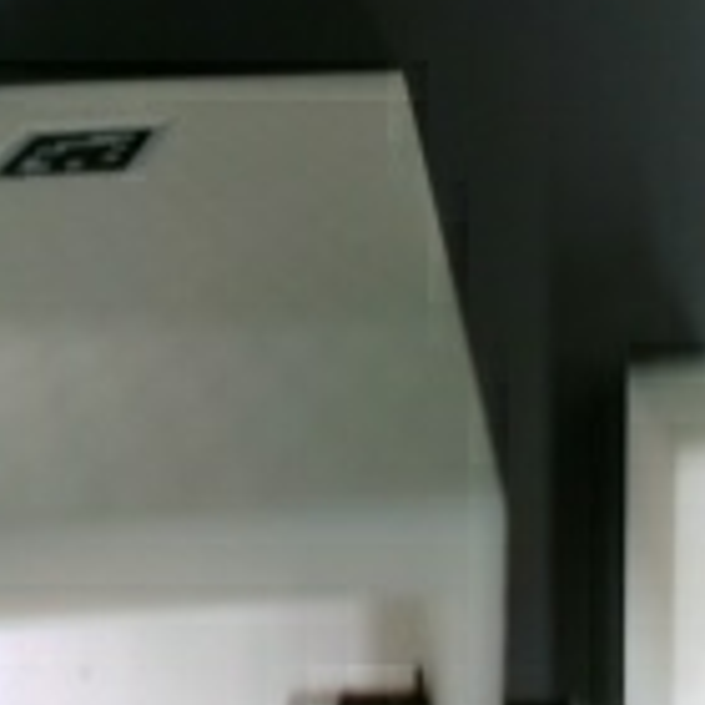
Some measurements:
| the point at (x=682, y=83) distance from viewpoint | 173 millimetres |
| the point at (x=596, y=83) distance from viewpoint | 173 millimetres |
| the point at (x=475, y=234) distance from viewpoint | 179 millimetres |
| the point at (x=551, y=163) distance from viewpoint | 176 millimetres |
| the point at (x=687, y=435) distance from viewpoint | 164 millimetres |
